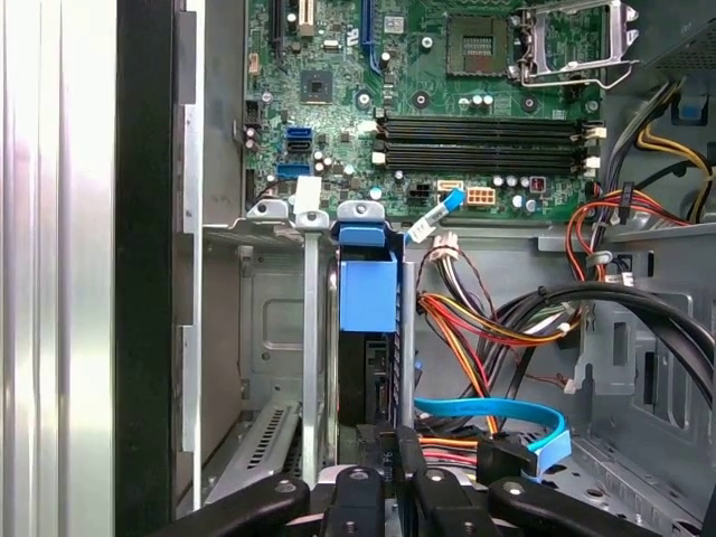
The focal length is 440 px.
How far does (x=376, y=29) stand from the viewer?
30.1cm

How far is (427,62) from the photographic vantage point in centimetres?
30.2

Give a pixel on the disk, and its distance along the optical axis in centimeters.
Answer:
(368,324), 16.4 centimeters

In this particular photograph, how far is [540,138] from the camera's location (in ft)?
0.98

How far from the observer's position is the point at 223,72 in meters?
0.26

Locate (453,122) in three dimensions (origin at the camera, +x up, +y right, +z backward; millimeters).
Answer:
(103, 64, -298)

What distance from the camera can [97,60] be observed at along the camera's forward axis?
315mm

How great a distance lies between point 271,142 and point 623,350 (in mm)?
260

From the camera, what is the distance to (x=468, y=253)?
314mm

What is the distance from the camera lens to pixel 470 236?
0.31 m

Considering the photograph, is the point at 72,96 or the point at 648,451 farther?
the point at 72,96

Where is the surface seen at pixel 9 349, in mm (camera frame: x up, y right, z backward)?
(-55, -254, -319)

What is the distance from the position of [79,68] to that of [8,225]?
125 mm

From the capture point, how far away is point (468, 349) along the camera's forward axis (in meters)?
0.26

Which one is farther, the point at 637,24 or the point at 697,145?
the point at 697,145

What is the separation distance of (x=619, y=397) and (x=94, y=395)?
36.3 centimetres

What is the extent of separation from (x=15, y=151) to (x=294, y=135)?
206 millimetres

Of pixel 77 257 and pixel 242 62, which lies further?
pixel 77 257
